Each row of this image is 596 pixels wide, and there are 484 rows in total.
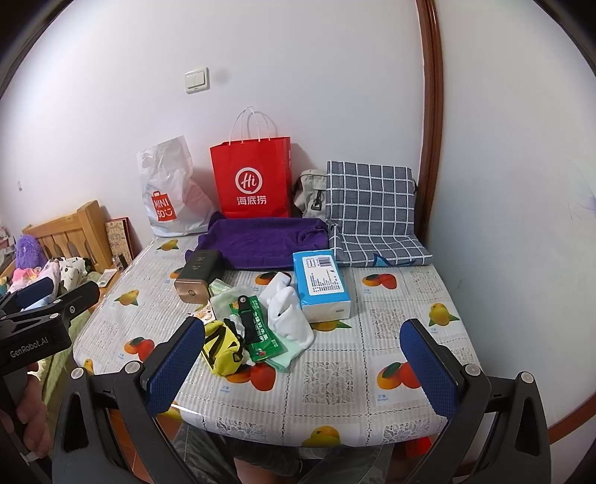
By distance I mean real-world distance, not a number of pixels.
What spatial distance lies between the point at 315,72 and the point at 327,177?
37.3 centimetres

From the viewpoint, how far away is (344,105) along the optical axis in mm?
633

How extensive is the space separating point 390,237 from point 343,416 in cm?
50.2

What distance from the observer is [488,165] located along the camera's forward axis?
41.1 cm

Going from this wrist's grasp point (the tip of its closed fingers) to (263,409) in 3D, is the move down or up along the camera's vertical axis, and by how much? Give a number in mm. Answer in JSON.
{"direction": "down", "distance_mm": 196}

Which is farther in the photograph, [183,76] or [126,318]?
[183,76]

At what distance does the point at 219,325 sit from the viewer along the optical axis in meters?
0.376

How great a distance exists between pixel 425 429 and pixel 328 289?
0.305 meters

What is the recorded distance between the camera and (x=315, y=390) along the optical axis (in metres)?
0.308

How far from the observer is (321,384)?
0.317 metres

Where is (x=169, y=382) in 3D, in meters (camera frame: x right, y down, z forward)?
(-0.051, 0.049, 0.066)

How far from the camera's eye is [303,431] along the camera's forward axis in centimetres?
25.3

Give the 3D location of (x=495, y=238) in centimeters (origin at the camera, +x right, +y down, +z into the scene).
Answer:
(47.4, -3.7, 41.7)

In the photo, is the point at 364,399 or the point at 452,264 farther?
the point at 452,264

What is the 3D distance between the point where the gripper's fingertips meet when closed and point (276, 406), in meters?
0.252

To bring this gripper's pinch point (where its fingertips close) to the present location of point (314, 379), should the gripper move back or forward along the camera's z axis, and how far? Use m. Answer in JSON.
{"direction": "forward", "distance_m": 0.195}

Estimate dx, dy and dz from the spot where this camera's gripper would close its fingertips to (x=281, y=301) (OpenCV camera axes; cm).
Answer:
(-3.7, 4.4, 24.6)

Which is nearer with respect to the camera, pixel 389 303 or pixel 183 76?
pixel 389 303

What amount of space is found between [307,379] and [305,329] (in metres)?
0.088

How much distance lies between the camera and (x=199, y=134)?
2.216ft

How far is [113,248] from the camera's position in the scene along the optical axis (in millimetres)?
862

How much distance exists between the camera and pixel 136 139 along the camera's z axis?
2.157 ft

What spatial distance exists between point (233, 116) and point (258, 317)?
647 mm

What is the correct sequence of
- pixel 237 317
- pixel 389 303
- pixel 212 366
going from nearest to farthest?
pixel 212 366 < pixel 237 317 < pixel 389 303

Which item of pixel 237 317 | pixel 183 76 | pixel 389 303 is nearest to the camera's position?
pixel 237 317

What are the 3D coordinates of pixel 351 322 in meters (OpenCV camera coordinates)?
(0.093, 0.133, 0.421)

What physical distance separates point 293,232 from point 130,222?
0.813 meters
